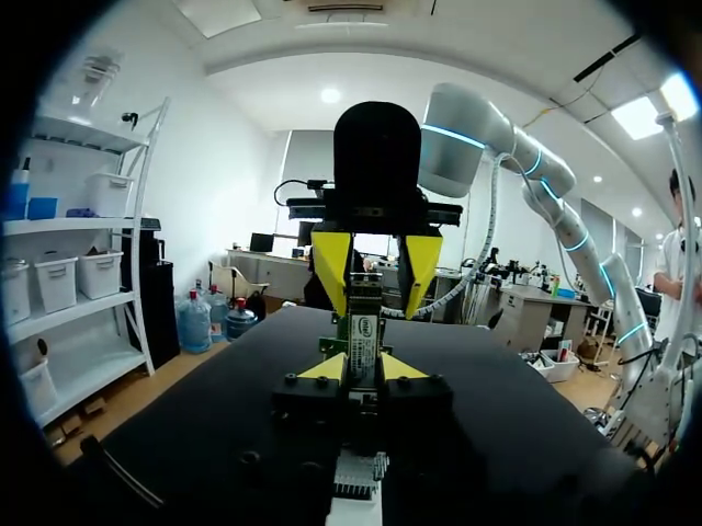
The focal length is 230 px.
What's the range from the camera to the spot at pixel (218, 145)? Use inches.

approximately 76.2 inches

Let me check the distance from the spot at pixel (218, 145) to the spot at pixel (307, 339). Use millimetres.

approximately 2559 millimetres

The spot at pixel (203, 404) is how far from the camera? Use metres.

approximately 0.216 metres

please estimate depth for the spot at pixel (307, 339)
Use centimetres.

approximately 50.6 centimetres

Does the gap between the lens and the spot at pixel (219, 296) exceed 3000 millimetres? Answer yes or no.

no

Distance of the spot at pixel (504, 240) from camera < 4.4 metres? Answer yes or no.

yes

